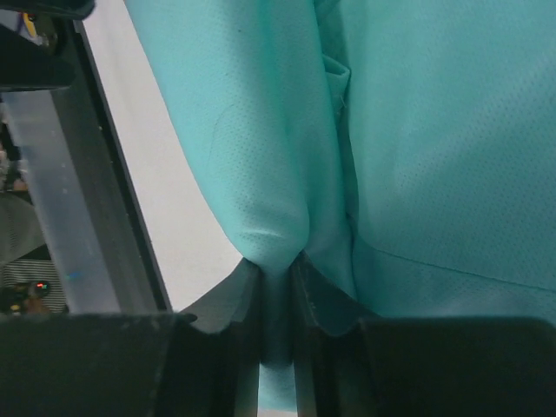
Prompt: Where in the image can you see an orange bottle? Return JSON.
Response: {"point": null}

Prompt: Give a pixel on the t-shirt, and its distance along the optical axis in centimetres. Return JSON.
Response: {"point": [261, 156], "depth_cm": 11.6}

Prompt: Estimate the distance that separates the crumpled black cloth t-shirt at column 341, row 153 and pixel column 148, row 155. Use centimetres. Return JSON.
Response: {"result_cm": null}

